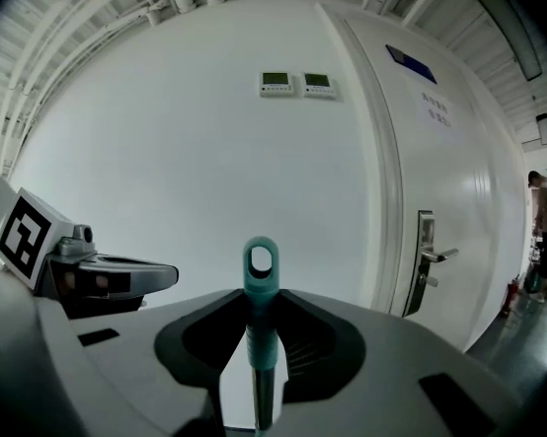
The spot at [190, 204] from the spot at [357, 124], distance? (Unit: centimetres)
46.9
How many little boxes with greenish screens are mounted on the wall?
There are two of them mounted side by side.
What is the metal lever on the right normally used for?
It is normally used to unlatch and open the door.
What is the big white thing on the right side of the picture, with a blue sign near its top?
It is a white door.
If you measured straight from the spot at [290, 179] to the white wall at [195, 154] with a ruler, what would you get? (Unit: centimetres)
23.6
